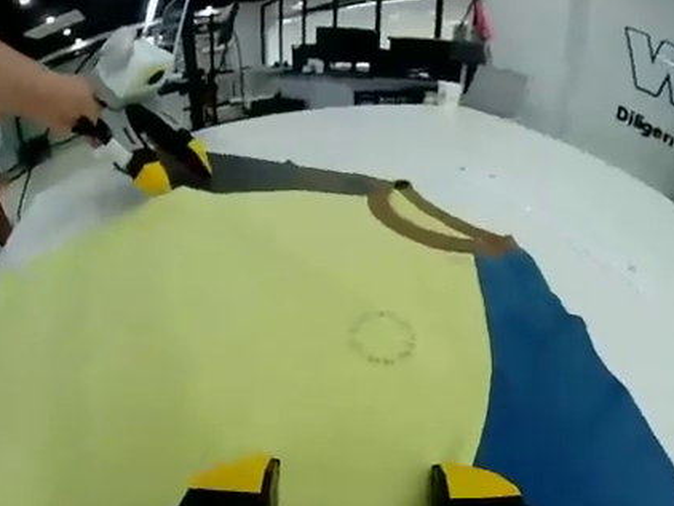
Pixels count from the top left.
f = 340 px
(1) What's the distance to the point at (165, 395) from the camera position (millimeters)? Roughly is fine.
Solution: 135 millimeters.
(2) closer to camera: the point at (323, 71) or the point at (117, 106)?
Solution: The point at (117, 106).
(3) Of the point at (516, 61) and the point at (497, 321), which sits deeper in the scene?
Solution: The point at (516, 61).
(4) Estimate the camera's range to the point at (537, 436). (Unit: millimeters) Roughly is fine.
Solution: 109 millimeters.
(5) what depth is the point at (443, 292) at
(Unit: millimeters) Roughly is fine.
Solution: 192 millimeters.
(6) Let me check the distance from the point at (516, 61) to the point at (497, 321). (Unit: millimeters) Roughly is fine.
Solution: 2560 millimeters.
